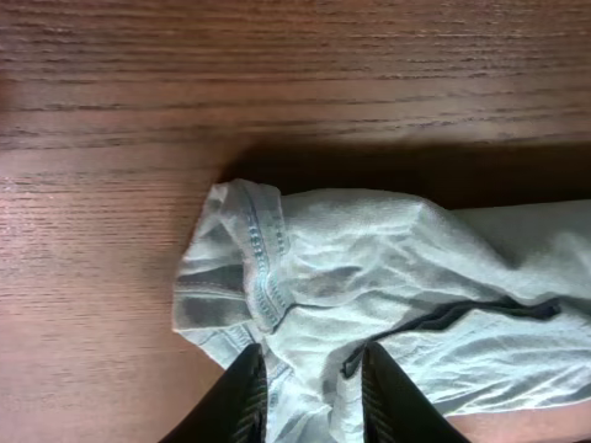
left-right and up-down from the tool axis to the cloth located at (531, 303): 8 cm to the right; 2 cm down
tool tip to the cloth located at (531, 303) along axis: 5 cm
